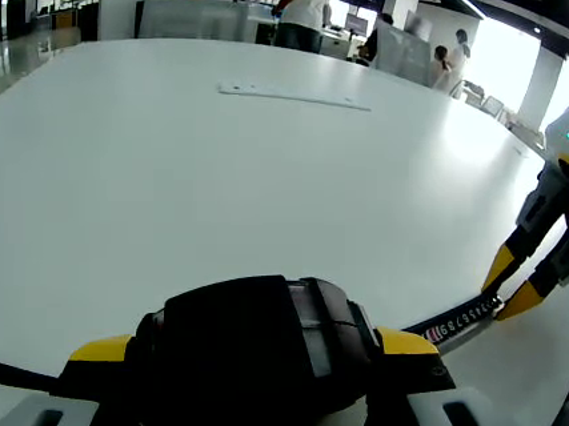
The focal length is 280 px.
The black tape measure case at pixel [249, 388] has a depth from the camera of 6.1 cm.
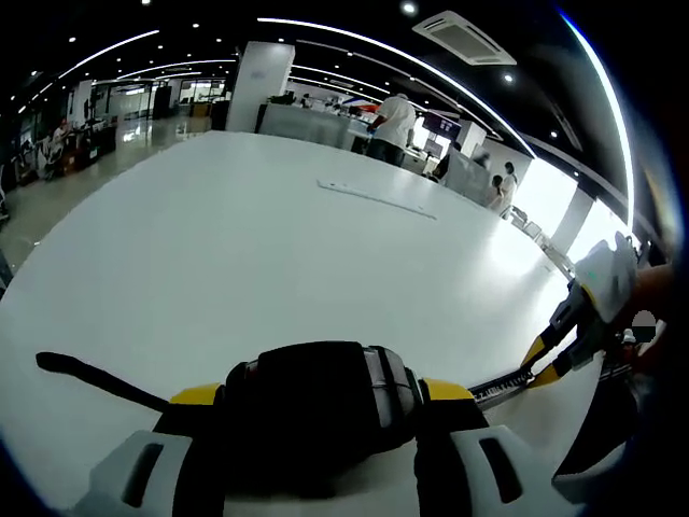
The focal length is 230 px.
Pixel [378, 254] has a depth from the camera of 30.0 cm.
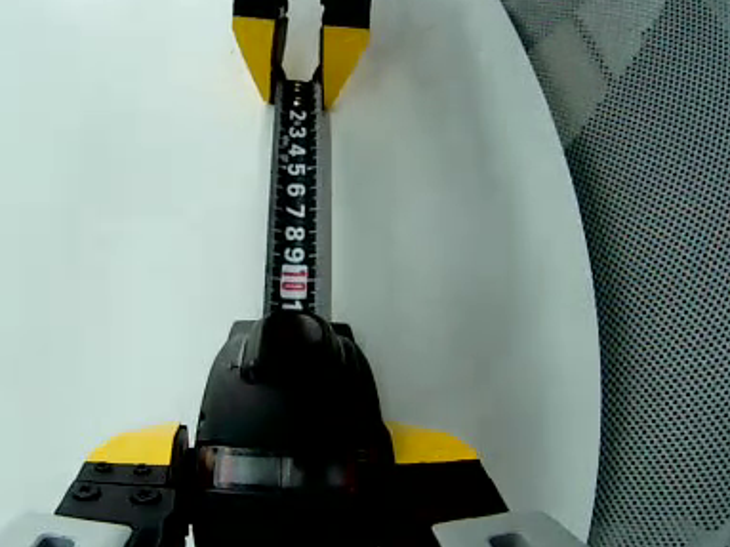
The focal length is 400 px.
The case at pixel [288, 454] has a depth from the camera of 7.7 cm.
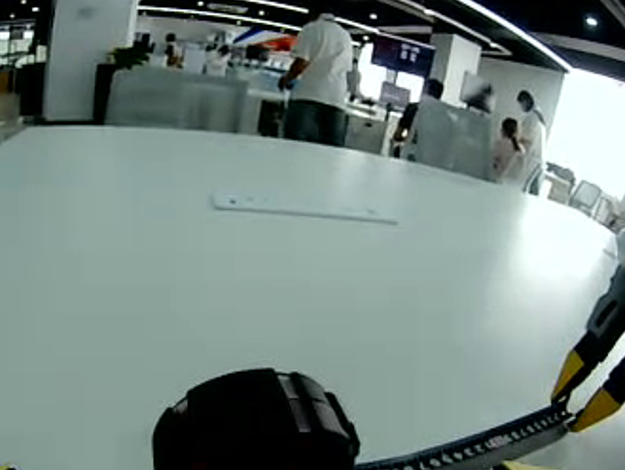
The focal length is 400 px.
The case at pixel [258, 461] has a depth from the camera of 12.4 cm.
